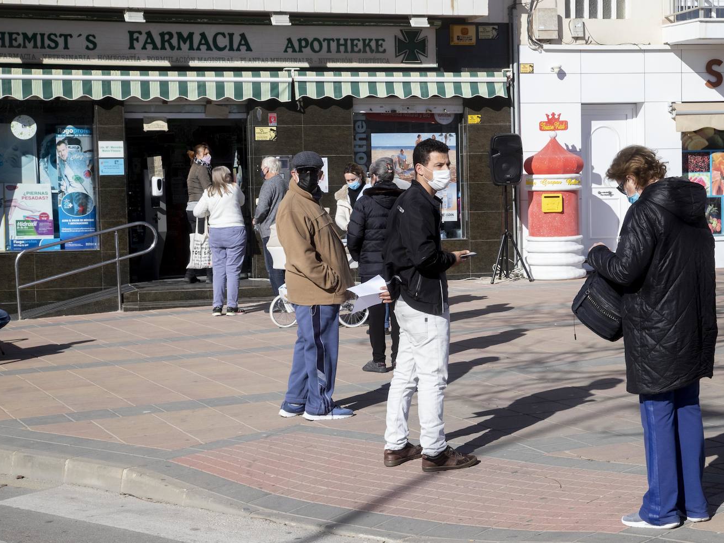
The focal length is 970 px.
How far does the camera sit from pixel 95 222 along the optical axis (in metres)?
15.0

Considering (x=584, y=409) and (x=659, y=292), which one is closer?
(x=659, y=292)

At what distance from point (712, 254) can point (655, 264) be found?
1.16 feet

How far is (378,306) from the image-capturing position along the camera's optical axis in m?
8.81

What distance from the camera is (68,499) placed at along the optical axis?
5.72 meters

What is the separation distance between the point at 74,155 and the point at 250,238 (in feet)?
9.79

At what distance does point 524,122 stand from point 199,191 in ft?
18.6

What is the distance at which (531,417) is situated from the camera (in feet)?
22.8

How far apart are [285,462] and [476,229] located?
10.8 m

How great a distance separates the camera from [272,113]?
1536cm

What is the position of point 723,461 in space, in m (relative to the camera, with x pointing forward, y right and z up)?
(5.63, 2.08, -1.10)

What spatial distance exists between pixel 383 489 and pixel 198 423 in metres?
2.12

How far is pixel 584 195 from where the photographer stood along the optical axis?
1689cm

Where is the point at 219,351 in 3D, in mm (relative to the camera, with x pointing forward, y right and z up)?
(10134, -1484, -831)

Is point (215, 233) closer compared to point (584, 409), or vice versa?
point (584, 409)

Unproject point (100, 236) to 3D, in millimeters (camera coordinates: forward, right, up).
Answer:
(14848, -3990, 536)

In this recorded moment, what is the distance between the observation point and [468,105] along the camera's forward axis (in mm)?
16259

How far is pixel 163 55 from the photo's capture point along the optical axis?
49.0 ft

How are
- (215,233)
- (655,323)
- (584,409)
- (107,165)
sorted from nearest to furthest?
(655,323) → (584,409) → (215,233) → (107,165)

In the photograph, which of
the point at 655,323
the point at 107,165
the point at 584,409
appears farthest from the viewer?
the point at 107,165

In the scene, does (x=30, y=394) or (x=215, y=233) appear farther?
(x=215, y=233)

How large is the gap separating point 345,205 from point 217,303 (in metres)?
2.36

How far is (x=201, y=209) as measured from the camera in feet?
41.8
